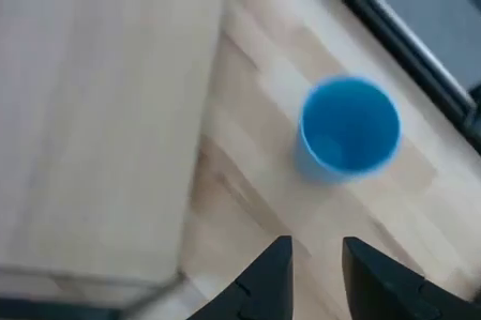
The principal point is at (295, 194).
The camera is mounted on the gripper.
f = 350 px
What translation, in centimetres, carries the fingertip point onto the small light-blue cup? Express it along the camera axes: x right, y down, z forward.
Answer:
(4.4, -7.8, 22.5)
